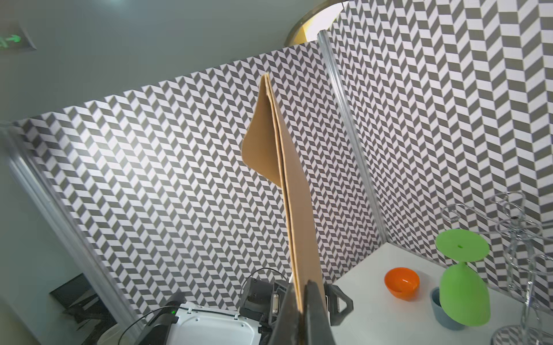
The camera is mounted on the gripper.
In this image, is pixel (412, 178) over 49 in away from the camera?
no
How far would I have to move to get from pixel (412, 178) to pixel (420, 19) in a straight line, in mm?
I'd say 448 mm.
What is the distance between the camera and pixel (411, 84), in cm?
Estimated at 57.4 cm.
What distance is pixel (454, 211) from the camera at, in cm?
Roughly 61.1 cm.
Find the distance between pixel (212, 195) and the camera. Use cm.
70.3 cm.
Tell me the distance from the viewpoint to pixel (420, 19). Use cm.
Looks like 49.5 cm.
